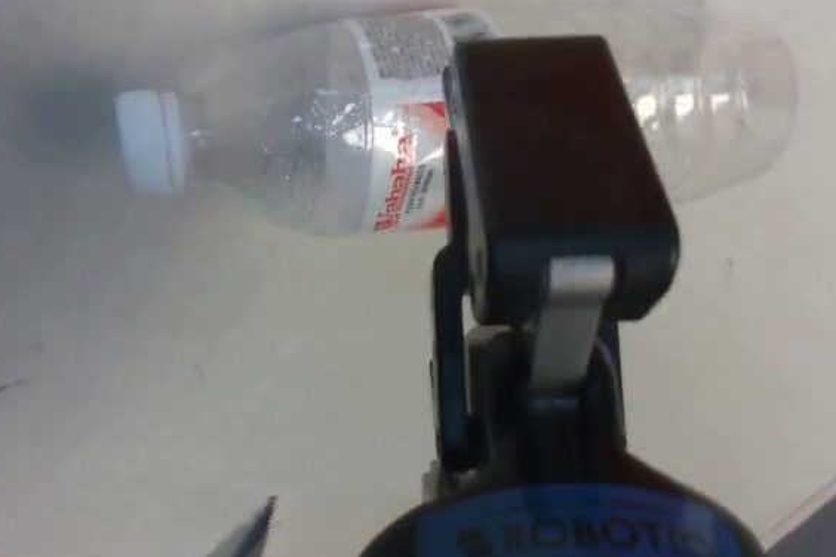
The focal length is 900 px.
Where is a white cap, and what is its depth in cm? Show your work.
Position in the image: (156, 147)
Endpoints: (147, 91), (161, 194)
Apparent span = sqrt((161 - 147)^2 + (194 - 91)^2) = 104 px
Real span ≈ 3.1 cm
Distance from the camera = focal length * real span / apparent span = 900 * 3.1 / 104 = 26.8 cm
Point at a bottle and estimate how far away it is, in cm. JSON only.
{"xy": [326, 125], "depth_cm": 27.2}
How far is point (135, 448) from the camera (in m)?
0.426
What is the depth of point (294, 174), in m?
0.280
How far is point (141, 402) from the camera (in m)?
0.407
